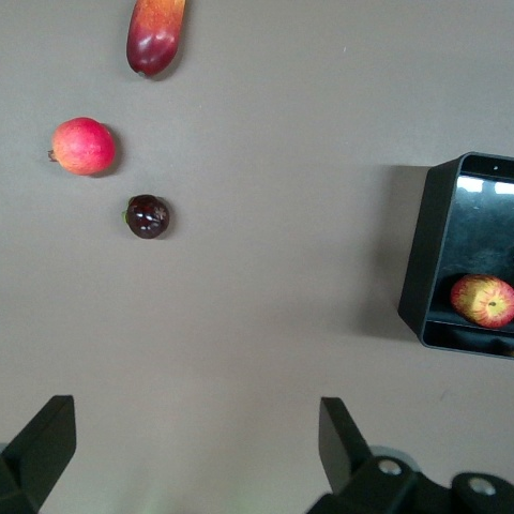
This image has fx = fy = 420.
Operator: In standard image coordinates, where y grows downward, which of the mango or the dark fruit at 147,216 has the larger y value?
Robot: the dark fruit
Operator: Sweeping a ruler's edge top-to-bottom across the picture, which object does it meet first, the red fruit at 82,146 or the mango?
Robot: the mango
